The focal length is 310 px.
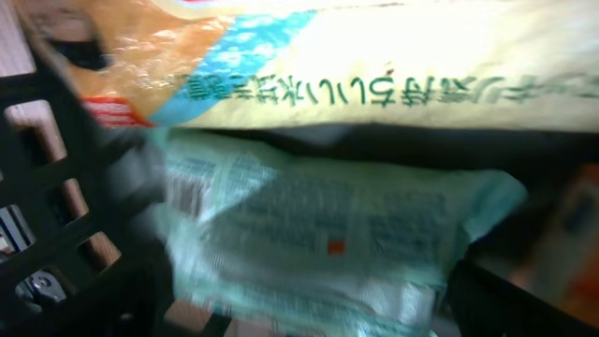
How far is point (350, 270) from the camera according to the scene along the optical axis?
0.278ft

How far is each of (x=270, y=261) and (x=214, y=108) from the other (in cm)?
4.7

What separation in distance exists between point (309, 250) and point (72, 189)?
0.381 ft

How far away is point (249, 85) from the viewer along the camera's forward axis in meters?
0.072

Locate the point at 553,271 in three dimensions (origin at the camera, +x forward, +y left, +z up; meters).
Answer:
(0.078, -0.065, -0.027)

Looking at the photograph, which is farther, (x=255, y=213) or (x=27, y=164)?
(x=27, y=164)

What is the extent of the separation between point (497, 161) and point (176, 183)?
98 mm

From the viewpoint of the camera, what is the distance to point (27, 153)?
11.5 centimetres

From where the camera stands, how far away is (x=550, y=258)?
80 millimetres

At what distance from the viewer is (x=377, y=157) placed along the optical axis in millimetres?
96

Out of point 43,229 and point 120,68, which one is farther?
point 43,229

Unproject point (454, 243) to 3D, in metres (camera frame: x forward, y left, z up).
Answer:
(0.079, -0.040, -0.020)

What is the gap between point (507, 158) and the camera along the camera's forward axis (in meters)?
0.087

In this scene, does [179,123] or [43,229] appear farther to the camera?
[43,229]

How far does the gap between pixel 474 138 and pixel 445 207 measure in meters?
0.024

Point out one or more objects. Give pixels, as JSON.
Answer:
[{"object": "white-and-orange packet", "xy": [393, 76]}]

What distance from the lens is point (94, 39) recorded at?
7.4 cm

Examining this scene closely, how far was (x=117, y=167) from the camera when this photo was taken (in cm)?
14.2
